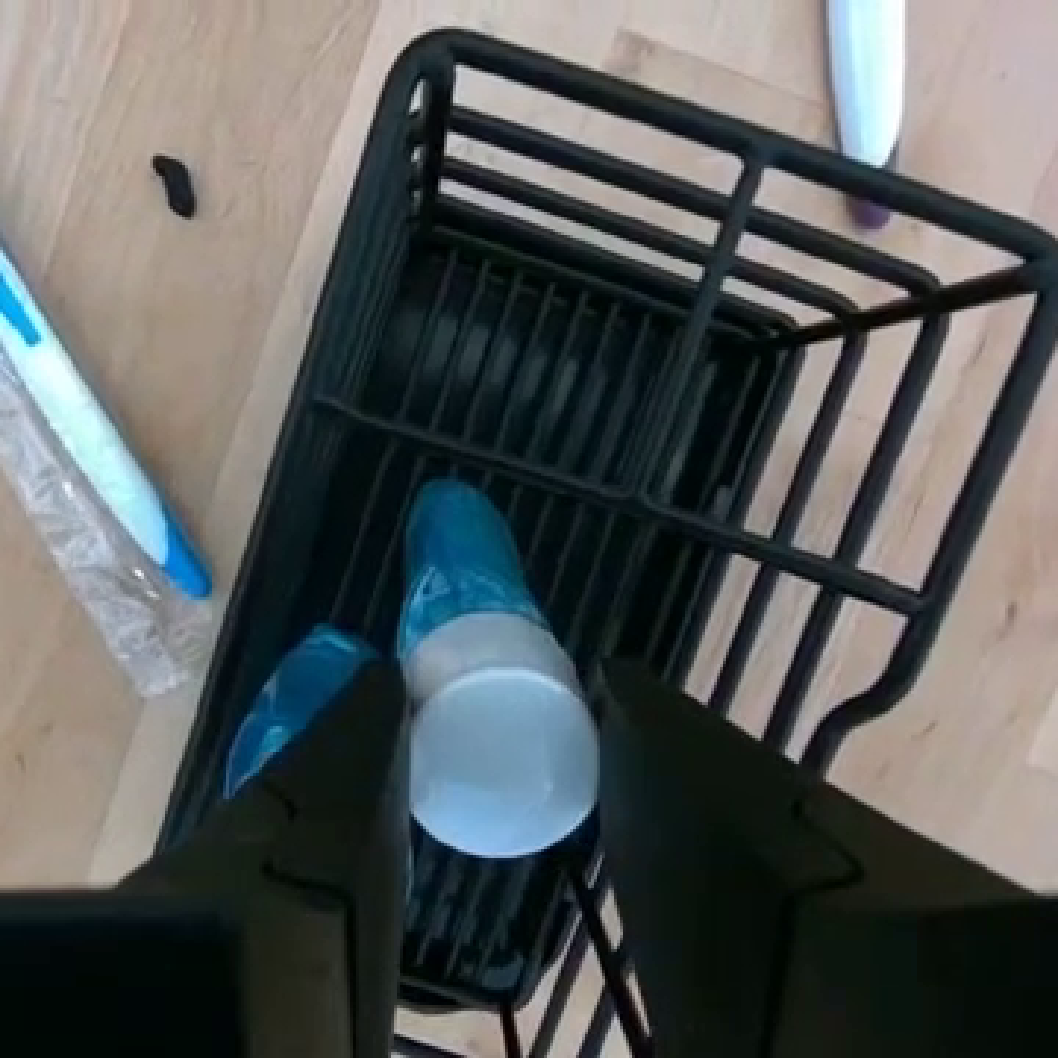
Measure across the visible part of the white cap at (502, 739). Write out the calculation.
Actual span ≈ 2.6 cm
Opposite edges: (497, 614), (507, 855)
Span in pixels = √((507 - 497)² + (855 - 614)²) = 241 px
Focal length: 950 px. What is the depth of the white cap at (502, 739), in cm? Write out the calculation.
Depth = focal length × actual span / span in pixels = 950 × 2.6 / 241 = 10.2 cm
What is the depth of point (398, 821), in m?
0.079
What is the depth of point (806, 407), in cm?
19.9
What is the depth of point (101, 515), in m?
0.197
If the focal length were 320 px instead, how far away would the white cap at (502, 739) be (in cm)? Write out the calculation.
Depth = focal length × actual span / span in pixels = 320 × 2.6 / 241 = 3.5 cm
